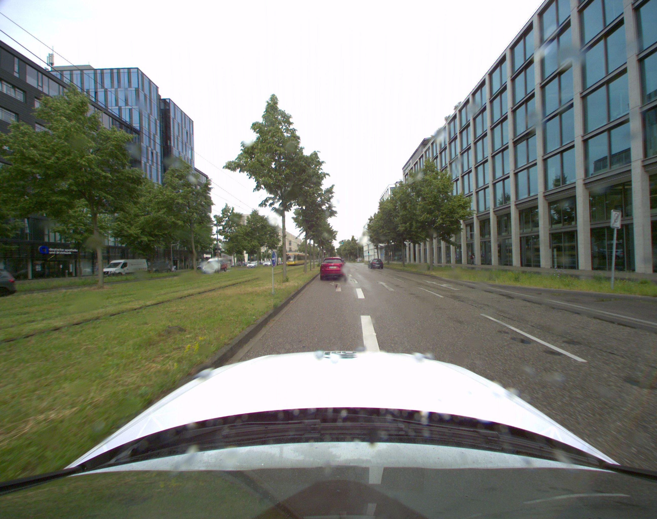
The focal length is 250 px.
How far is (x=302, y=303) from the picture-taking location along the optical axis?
8.62 metres

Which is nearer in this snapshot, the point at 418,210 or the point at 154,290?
the point at 154,290

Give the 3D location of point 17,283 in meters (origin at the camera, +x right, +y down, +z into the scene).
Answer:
(-16.22, 1.29, 12.62)

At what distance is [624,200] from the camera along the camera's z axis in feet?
65.6

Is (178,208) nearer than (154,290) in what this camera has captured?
No

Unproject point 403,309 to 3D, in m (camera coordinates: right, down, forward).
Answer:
(2.10, 1.51, 7.35)

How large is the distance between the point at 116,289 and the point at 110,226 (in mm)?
15295

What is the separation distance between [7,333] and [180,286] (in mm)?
10206

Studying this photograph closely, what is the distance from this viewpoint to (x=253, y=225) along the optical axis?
43.4 meters

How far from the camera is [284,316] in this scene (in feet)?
22.0

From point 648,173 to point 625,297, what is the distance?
14.8m

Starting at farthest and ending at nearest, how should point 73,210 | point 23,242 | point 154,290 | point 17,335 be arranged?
point 23,242
point 73,210
point 154,290
point 17,335

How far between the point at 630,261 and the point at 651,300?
17709 mm

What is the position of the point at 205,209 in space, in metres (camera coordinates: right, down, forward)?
(-12.59, -4.74, 24.22)

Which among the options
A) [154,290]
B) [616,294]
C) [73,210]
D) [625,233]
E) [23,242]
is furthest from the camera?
[23,242]

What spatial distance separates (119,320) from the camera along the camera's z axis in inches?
248

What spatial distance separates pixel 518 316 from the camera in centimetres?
624

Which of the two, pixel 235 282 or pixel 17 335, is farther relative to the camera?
pixel 235 282

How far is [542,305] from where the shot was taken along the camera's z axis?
7.58 m

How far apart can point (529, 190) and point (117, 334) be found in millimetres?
33352

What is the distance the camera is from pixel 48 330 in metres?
5.57

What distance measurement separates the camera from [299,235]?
23775 millimetres

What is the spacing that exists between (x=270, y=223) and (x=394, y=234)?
29092 mm
